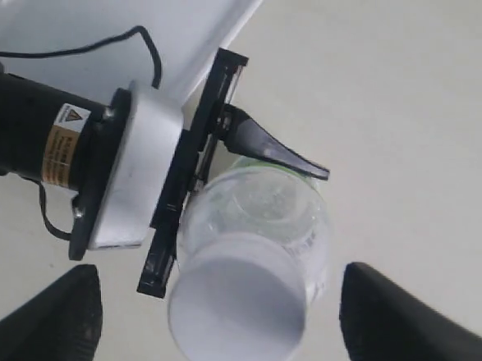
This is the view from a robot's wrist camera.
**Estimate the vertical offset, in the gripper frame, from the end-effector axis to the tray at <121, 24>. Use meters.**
Move the gripper 0.078 meters up.

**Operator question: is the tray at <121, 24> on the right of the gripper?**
No.

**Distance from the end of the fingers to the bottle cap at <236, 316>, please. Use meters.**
It's 0.010 meters.

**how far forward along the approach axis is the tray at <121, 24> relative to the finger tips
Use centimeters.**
Roughly 28.9 centimeters ahead of the tips.

